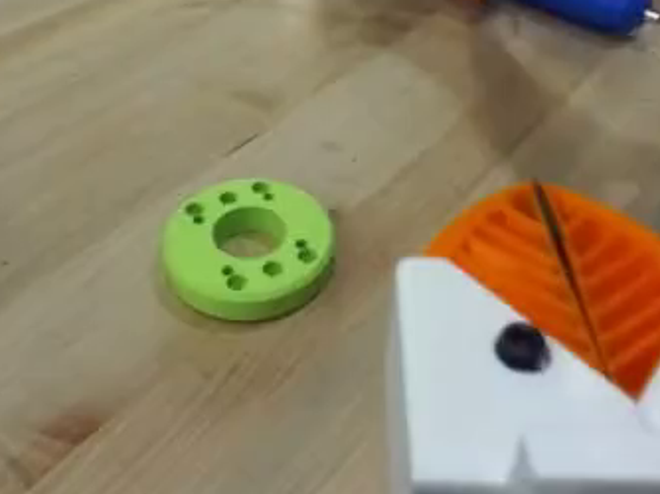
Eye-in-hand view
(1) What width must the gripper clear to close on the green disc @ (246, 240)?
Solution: Best guess: 8.7 centimeters.
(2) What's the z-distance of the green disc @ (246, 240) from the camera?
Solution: 39.5 centimeters or so.
